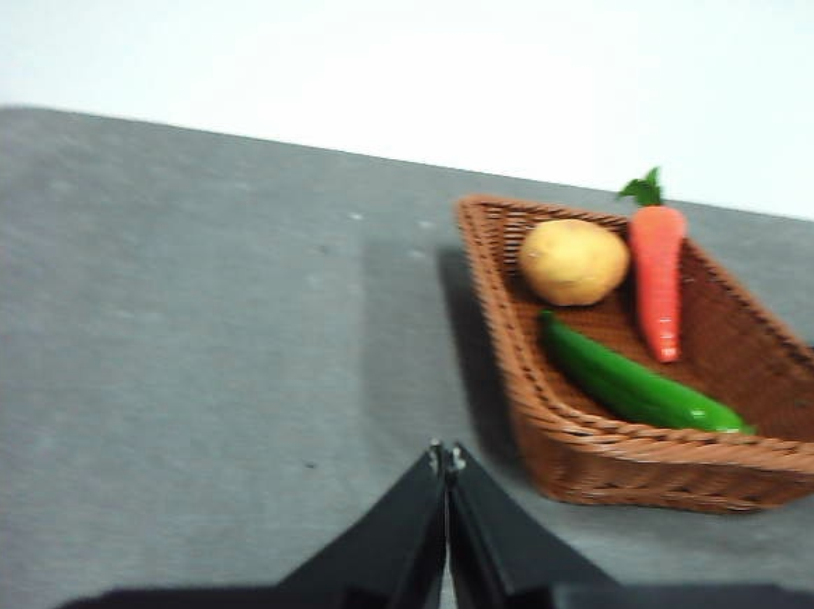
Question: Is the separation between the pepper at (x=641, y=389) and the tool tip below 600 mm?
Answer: yes

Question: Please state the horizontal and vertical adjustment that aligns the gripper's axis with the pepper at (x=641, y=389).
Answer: right 103 mm / down 75 mm

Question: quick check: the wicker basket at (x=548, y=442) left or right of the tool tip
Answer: right

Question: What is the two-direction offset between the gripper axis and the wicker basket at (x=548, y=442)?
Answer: right 42 mm / down 66 mm

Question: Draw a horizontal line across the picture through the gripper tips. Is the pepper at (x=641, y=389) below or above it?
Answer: above

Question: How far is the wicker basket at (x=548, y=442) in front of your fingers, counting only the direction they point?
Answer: about 132 mm

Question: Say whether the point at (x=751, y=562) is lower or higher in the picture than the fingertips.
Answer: lower

